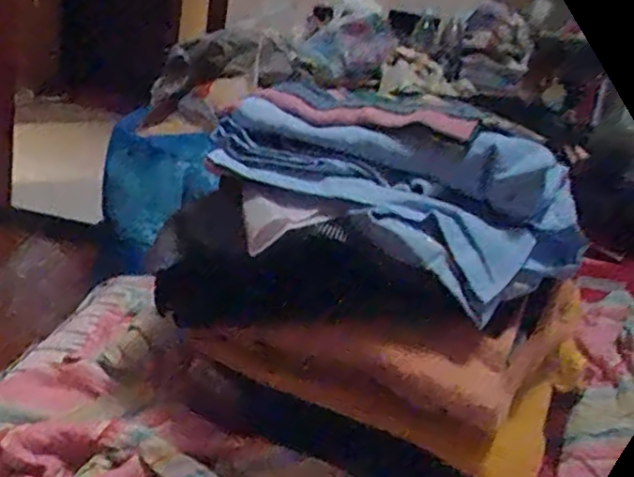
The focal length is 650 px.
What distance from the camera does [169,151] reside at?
1.316 m

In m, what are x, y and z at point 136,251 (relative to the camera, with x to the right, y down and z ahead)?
(-0.423, 0.030, 1.519)

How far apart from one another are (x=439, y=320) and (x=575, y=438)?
241 millimetres

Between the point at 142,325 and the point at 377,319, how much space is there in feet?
1.036

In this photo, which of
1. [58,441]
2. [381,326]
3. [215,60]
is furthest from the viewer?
[215,60]

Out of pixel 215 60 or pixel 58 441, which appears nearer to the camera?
pixel 58 441

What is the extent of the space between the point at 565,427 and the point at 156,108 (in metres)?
1.128

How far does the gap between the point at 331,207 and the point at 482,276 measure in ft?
0.402

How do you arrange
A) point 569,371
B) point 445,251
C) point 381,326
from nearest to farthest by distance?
point 445,251 → point 381,326 → point 569,371

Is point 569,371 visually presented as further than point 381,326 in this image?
Yes

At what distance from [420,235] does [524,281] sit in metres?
0.097

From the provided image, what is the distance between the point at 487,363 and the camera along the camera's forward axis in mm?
486

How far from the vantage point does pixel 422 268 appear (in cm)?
46.9

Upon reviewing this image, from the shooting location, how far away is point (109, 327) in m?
0.855

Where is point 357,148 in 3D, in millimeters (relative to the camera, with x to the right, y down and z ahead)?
(32, -70, 510)

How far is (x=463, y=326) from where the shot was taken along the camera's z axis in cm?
49.2

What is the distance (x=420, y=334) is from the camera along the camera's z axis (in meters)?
0.500

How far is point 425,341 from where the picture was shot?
0.492 metres

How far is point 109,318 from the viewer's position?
0.876 metres

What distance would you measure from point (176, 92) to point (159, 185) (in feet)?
0.682

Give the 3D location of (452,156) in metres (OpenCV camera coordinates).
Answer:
(0.101, -0.061, 0.483)

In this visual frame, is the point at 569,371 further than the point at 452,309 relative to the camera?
Yes

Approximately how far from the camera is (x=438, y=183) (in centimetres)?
49.4
